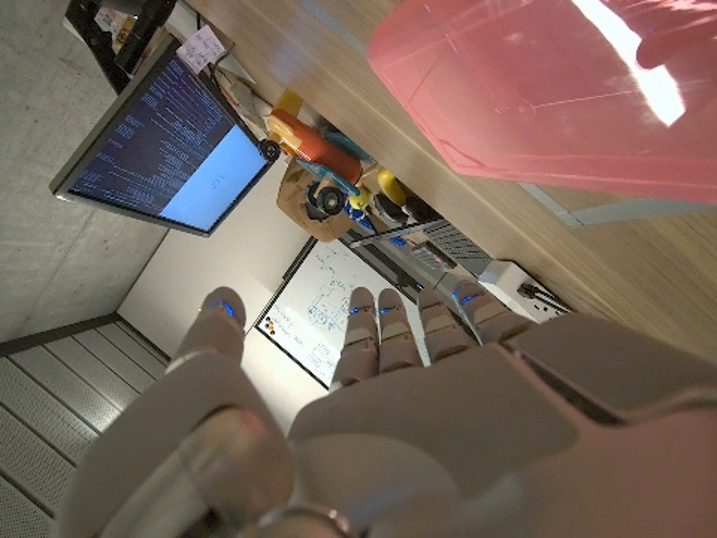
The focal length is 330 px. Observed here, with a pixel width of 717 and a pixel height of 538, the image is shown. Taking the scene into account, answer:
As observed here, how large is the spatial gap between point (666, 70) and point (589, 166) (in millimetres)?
57

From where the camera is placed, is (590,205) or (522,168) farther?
(590,205)

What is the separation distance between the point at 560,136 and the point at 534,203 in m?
0.213

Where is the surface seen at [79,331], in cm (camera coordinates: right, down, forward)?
(-175.4, 35.8, 187.1)

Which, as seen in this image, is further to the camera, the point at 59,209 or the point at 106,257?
the point at 106,257

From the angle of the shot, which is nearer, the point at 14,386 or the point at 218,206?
the point at 218,206

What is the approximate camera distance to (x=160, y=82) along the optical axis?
62.2 cm

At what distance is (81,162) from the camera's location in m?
0.592

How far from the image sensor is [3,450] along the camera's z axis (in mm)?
1102

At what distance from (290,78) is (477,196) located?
341 millimetres

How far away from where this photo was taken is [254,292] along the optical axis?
7.489ft

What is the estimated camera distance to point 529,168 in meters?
0.203

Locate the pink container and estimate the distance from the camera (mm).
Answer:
(587, 90), 139 mm

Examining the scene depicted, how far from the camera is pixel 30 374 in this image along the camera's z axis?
142.4 centimetres

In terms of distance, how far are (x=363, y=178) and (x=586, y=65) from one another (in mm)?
742

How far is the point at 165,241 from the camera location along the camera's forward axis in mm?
2252

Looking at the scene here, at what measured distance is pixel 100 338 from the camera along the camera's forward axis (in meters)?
1.947

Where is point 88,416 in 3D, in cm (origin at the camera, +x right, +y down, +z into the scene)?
(-134.8, 67.6, 147.3)
